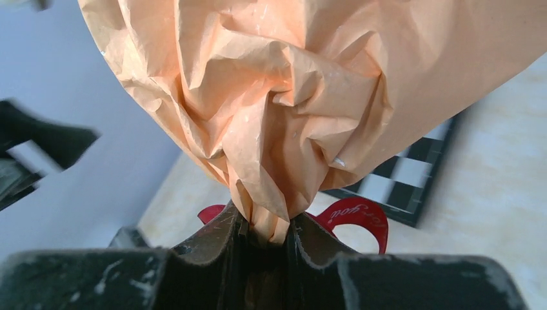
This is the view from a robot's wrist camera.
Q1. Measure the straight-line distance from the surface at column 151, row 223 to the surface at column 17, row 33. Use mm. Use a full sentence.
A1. Between the surface at column 151, row 223 and the surface at column 17, row 33, the distance is 479 millimeters.

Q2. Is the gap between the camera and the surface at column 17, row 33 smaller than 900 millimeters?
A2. Yes

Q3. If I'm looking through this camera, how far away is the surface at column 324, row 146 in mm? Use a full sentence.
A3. The distance from the camera to the surface at column 324, row 146 is 78 millimeters.

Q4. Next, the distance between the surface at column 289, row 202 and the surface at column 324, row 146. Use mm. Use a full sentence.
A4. The segment joining the surface at column 289, row 202 and the surface at column 324, row 146 has a length of 23 millimeters.

